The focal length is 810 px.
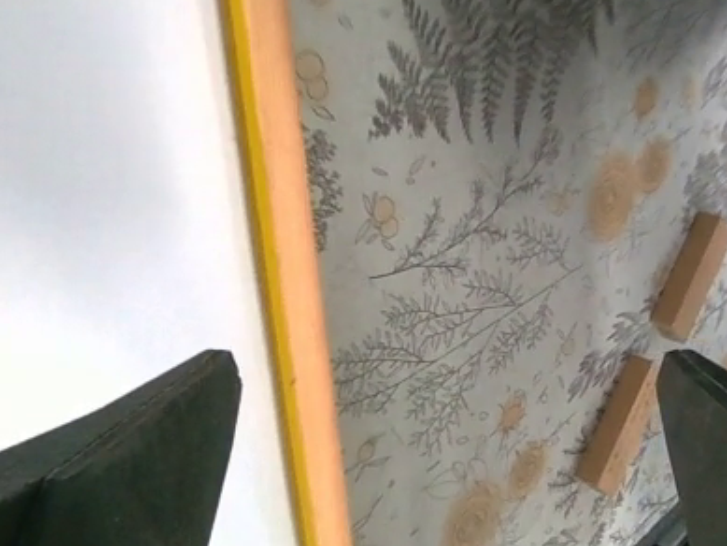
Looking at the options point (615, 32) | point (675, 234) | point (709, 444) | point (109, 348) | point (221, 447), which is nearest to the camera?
point (709, 444)

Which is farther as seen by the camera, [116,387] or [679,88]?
[679,88]

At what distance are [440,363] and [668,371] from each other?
0.194 metres

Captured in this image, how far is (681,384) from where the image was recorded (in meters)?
0.131

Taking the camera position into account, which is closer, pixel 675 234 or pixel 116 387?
pixel 116 387

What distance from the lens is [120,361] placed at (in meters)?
0.240

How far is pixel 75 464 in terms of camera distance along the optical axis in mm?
93

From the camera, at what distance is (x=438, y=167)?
30.9cm

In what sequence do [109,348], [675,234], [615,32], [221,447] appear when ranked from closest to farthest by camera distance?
[221,447] → [109,348] → [615,32] → [675,234]

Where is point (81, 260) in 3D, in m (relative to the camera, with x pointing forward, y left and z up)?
(0.227, 0.075, 0.003)

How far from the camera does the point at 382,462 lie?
321 millimetres

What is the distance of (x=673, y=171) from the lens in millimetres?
430

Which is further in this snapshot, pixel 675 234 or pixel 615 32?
pixel 675 234

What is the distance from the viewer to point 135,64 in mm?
225

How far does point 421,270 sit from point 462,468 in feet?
0.328

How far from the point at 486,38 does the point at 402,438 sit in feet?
0.535

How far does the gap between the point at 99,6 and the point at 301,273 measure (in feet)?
0.305

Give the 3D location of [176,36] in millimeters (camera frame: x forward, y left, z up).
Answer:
(231, 51, 66)

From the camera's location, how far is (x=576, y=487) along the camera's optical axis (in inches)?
16.80

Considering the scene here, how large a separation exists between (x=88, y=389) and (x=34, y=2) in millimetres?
103

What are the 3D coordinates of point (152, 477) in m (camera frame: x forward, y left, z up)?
(0.112, 0.028, -0.027)

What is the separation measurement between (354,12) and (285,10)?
1.55 inches

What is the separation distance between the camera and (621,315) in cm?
42.1
